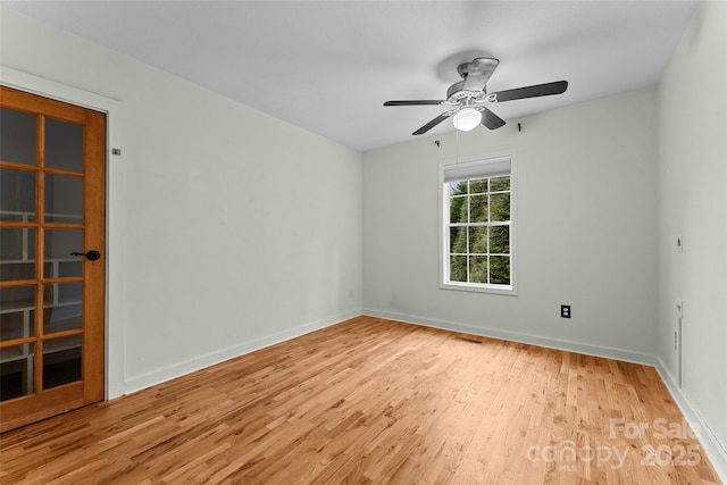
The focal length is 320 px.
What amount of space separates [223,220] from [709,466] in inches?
151

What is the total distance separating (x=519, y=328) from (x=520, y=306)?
0.89 ft

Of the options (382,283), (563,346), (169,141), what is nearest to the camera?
(169,141)

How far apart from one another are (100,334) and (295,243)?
2.08m

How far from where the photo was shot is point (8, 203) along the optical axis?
200cm

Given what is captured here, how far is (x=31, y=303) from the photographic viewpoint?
6.84 ft

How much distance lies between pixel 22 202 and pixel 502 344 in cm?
436

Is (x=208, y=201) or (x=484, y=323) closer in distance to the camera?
(x=208, y=201)

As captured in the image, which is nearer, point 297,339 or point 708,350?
point 708,350

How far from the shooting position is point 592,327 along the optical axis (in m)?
3.30

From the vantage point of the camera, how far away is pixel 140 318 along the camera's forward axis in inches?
101

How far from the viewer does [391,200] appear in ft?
15.8

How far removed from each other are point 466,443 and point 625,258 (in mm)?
2608

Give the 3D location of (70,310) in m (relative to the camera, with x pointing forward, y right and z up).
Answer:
(2.24, -2.08, -0.49)

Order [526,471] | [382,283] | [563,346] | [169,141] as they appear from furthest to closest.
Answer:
[382,283]
[563,346]
[169,141]
[526,471]

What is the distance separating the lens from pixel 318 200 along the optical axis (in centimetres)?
432

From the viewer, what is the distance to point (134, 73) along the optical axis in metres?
2.55

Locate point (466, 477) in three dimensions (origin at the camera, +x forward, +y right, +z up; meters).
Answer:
(1.58, 0.51, -1.18)

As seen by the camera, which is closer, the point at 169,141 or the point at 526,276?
the point at 169,141

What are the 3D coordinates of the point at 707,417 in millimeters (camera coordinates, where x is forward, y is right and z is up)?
(1854, 2020, -1028)

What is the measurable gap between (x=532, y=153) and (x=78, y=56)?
4.24 m

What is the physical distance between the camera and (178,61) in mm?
2586

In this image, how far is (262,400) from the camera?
92.7 inches
